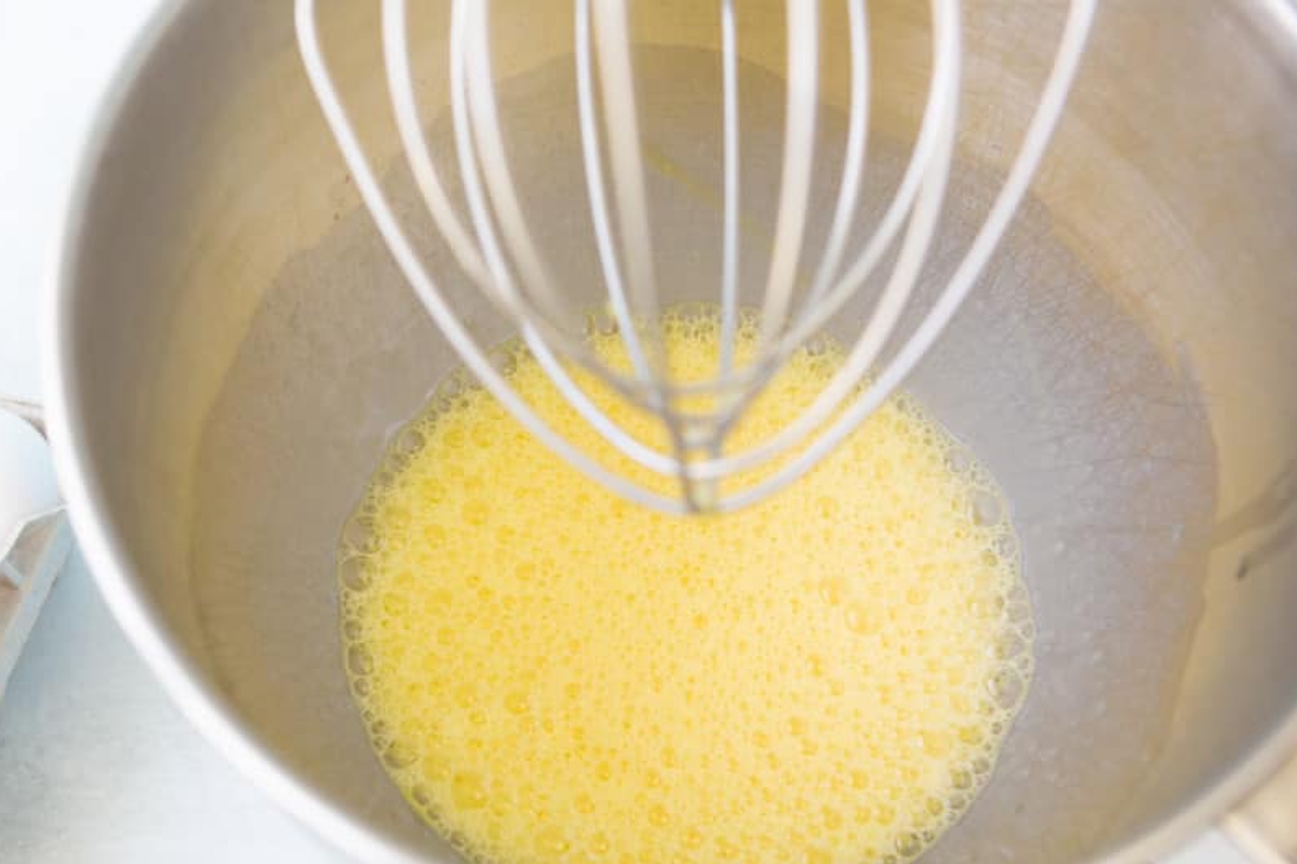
In this image, the depth of the yellow frothy egg liquid is roughly 0.49m.
